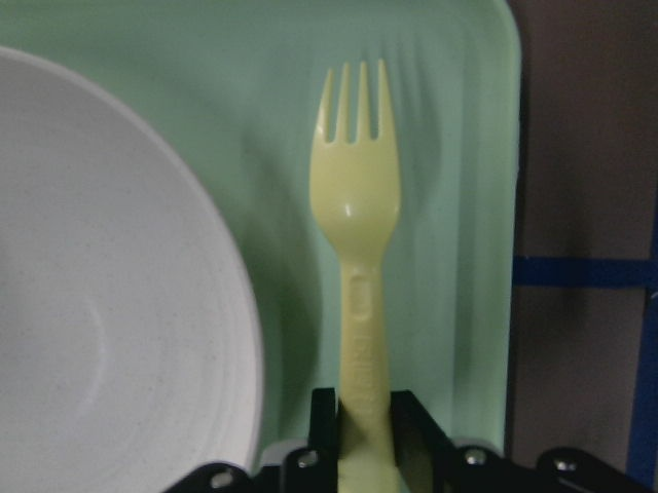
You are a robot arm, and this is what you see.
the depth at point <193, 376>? Approx. 16.3 centimetres.
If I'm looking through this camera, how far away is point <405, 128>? Approx. 15.6 centimetres.
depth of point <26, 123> Approx. 15.2 centimetres.
